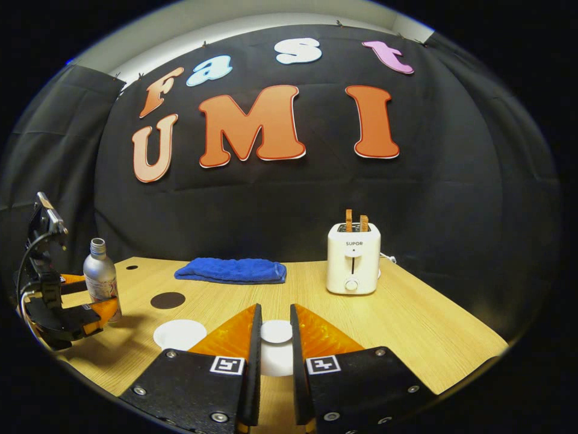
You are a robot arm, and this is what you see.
Q: Need to know if the spot at pixel column 247, row 279 is further from the camera than the spot at pixel column 265, row 213. Write 1 for yes and 0 for no.
A: 0
Q: checking depth order, the spot at pixel column 255, row 109 or the spot at pixel column 327, row 269 nearer the camera?
A: The spot at pixel column 327, row 269 sits closer.
Q: If I drew a straight line from the spot at pixel column 381, row 230 to the spot at pixel column 385, row 320, how long would it be (metres)?
A: About 0.372 m apart.
Q: What's the 3D distance the spot at pixel column 265, row 213 to the spot at pixel column 327, row 269 (metres)?
A: I get 0.300 m.
Q: Is the spot at pixel column 385, row 320 located more distant from the camera compared to the spot at pixel column 381, row 230? Write 1 for yes and 0 for no.
A: 0
